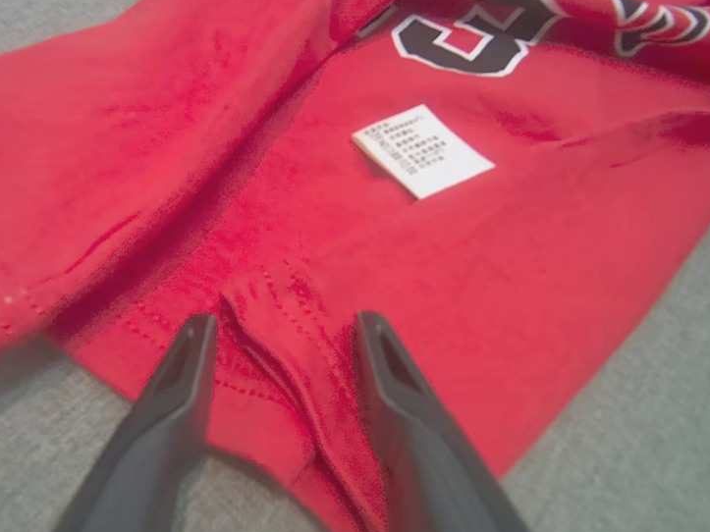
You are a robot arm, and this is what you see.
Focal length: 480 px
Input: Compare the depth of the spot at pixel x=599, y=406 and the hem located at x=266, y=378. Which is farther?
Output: the spot at pixel x=599, y=406
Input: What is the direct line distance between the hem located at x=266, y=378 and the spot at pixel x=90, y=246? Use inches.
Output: 1.7 inches
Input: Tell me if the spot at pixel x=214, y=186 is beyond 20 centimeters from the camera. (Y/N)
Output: N
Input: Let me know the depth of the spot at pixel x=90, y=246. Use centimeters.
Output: 8.6 centimeters
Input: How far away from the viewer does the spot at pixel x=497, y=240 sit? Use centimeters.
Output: 13.2 centimeters
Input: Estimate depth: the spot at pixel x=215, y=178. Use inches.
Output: 4.7 inches
